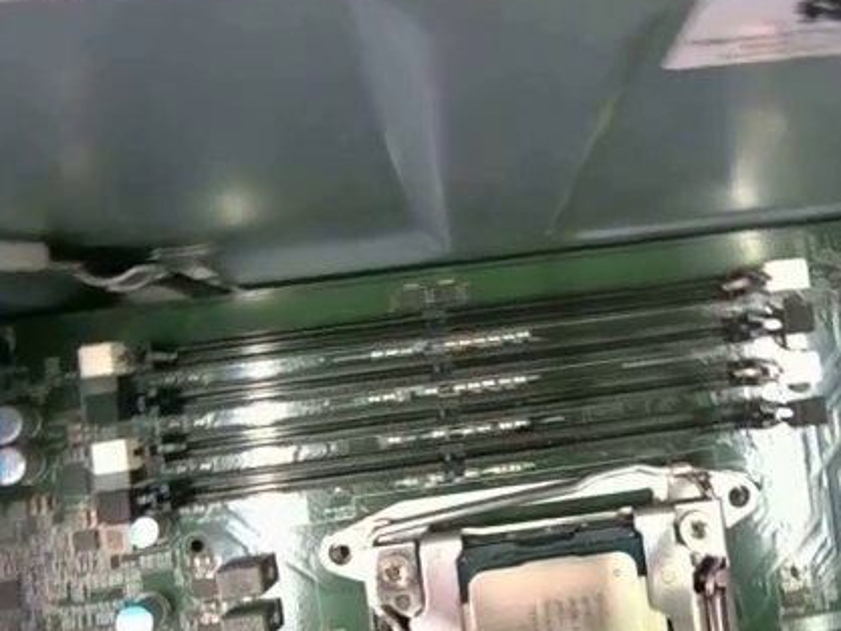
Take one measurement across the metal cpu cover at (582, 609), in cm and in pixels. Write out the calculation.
True span ≈ 8.3 cm
Edge pixels: (370, 611), (733, 608)
Span in pixels = √((733 - 370)² + (611 - 608)²) = 363 px
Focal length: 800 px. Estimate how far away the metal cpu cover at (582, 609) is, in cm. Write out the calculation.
Distance from the camera = focal length · true span / span in pixels = 800 · 8.3 / 363 = 18.3 cm
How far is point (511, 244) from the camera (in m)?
0.176
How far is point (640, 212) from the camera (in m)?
0.162
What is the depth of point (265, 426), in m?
0.182
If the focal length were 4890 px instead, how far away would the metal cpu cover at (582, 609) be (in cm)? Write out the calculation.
Distance from the camera = focal length · true span / span in pixels = 4890 · 8.3 / 363 = 111.8 cm
